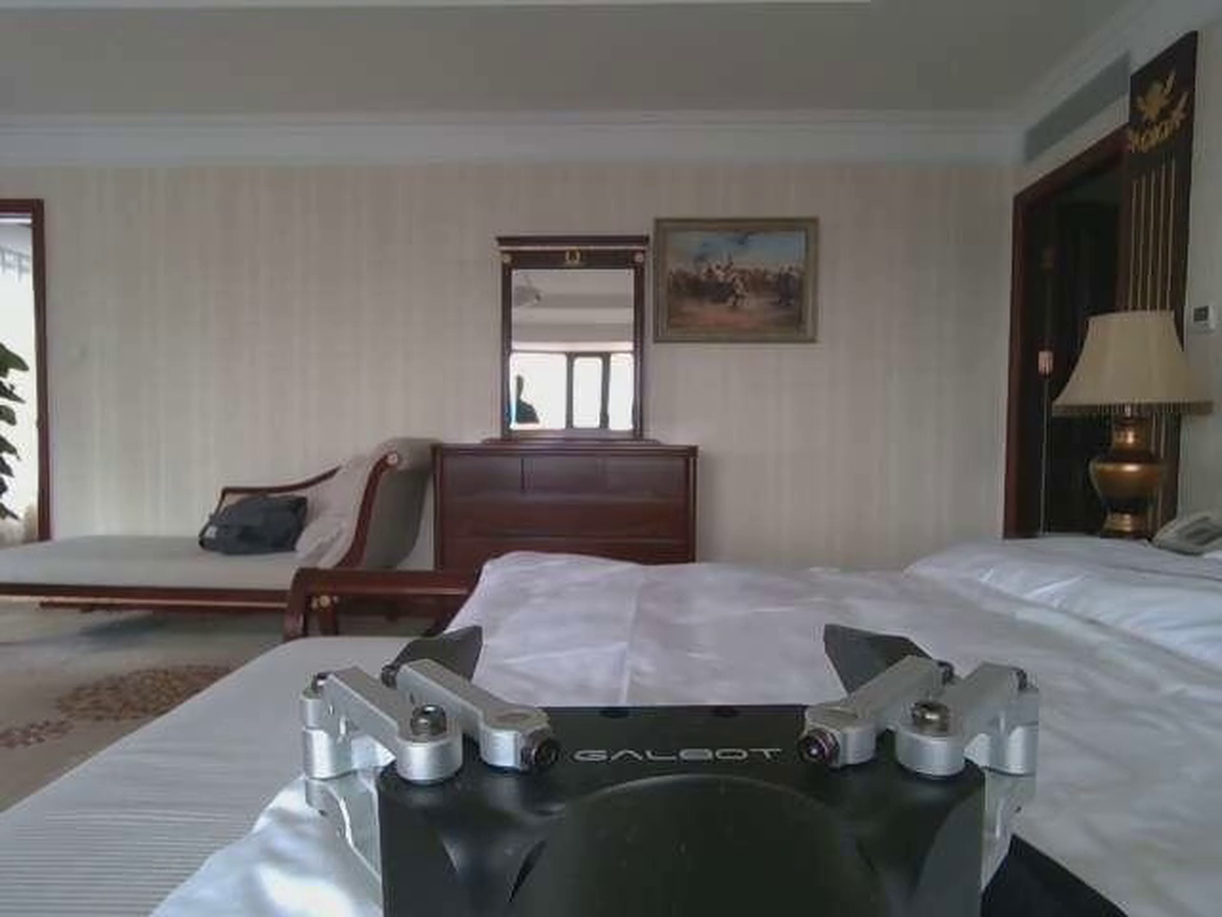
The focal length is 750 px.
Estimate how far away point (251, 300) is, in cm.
375.5
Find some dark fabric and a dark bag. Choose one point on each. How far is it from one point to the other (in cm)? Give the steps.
Dark fabric: at (1033, 887), depth ≈ 46.3 cm
Dark bag: at (264, 524), depth ≈ 324.8 cm
Gap across the image ≈ 177.7 cm
Depth gap = 324.8 − 46.3 = 278.5 cm
Straight-line distance = √(gap across the image² + depth gap²) = √(177.7² + 278.5²) = 330.4 cm
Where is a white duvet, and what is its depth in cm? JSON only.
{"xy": [1114, 625], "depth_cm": 118.1}
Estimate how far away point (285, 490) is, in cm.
371.1
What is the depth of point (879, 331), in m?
3.700
